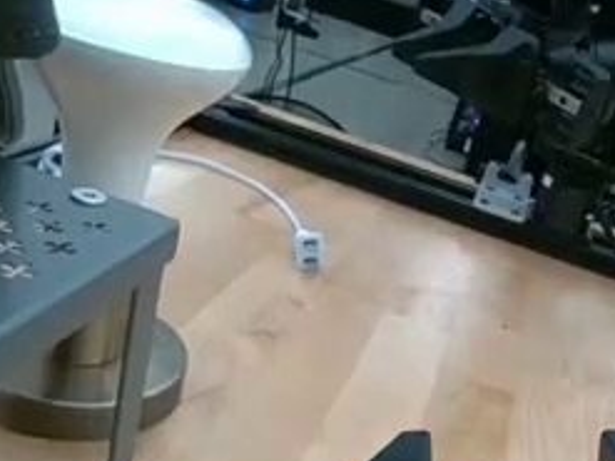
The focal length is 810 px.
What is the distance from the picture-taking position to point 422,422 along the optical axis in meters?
0.41

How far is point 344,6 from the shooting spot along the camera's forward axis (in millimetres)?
1229

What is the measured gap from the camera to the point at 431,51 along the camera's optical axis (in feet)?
1.75

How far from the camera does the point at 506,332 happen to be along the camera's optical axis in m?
0.54

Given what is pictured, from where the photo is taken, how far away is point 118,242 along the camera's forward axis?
0.21 m

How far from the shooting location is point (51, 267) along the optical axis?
19.2 centimetres

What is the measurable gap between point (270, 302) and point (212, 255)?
6.2 cm

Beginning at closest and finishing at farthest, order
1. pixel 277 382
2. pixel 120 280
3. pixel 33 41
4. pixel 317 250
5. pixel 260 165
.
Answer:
pixel 33 41 < pixel 120 280 < pixel 277 382 < pixel 317 250 < pixel 260 165

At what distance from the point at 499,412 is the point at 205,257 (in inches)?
8.42

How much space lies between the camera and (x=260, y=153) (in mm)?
766

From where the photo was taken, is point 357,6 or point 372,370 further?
point 357,6

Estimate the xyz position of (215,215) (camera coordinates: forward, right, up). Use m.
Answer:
(0.607, -0.064, 0.009)

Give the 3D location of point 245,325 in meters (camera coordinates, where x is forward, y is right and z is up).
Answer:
(0.468, -0.034, -0.055)

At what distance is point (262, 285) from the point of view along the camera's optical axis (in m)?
0.52

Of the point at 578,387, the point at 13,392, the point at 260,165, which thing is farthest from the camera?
the point at 260,165

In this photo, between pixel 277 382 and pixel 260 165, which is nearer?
pixel 277 382

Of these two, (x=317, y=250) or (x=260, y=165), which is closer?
(x=317, y=250)

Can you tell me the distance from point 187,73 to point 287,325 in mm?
210

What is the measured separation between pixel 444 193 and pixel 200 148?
223mm

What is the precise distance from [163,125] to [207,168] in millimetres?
365

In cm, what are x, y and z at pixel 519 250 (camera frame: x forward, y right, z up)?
(71.1, 19.1, -1.7)

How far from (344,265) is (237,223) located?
0.279ft

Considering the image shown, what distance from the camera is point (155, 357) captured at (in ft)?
1.28
